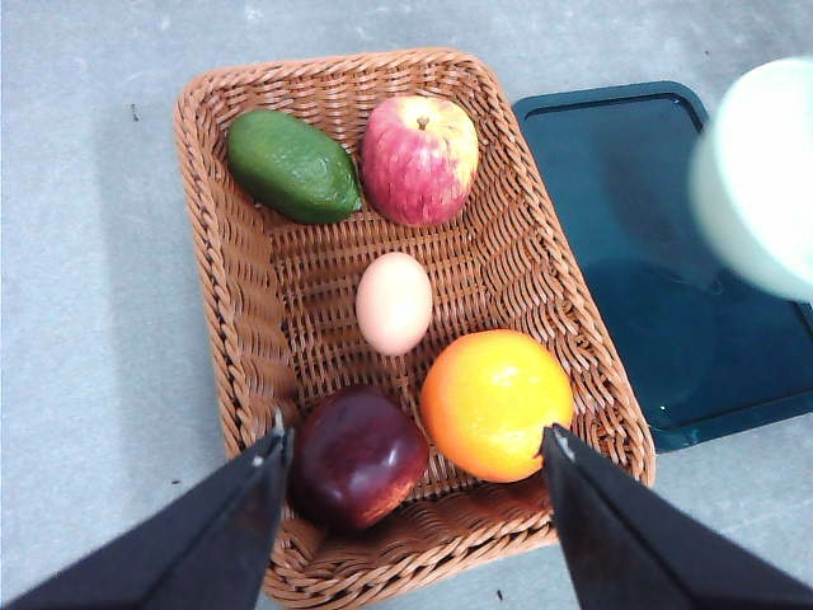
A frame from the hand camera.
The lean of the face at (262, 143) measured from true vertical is 69 degrees.
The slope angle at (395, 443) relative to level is 20 degrees.
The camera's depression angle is 66 degrees.
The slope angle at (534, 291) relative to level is 66 degrees.
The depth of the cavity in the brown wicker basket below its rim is 57 millimetres.
